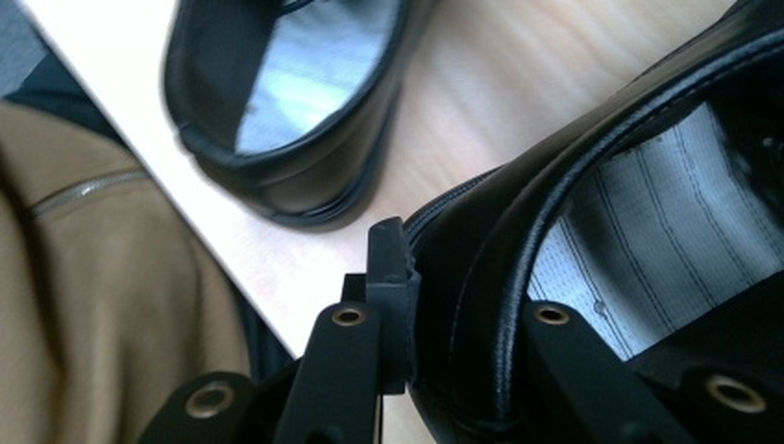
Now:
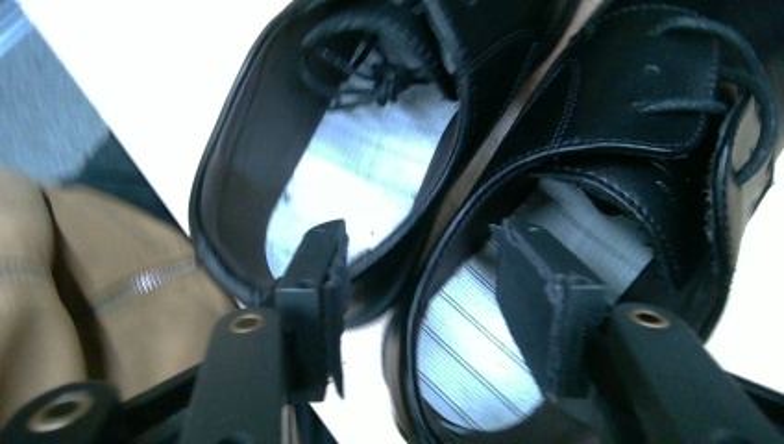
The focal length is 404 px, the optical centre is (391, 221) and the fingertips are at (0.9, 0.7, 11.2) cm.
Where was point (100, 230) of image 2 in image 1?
[39, 140]
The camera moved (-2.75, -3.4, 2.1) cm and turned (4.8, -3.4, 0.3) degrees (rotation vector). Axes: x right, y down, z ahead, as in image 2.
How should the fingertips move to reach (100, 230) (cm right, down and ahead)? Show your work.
Match in image 1: (39, 140)
Lens distortion: small
With the camera's turn undone = (39, 140) rotated by (-4.8, 3.4, -0.3) degrees = (83, 179)
Parallax in y = 179 − 230 = -51 px
Pixels from centre = 179 − 221 = -42 px
Depth = (focal length × move down − pixels from centre × move ahead) / parallax = (404 × (-3.4) − (-42) × 2.1) / (-51) = (-1373.6 − (-88.2)) / (-51) = -1285.4 / (-51) = 25.2 cm
Right of the camera ≈ -18.4 cm
Down from the camera ≈ 0.6 cm
Offset = (right, down, depth) − fingertips = (-18.4, 0.6, 25.2) − (0.9, 0.7, 11.2) = (-19.3, -0.1, 14.0) cm
Between the fingers? no
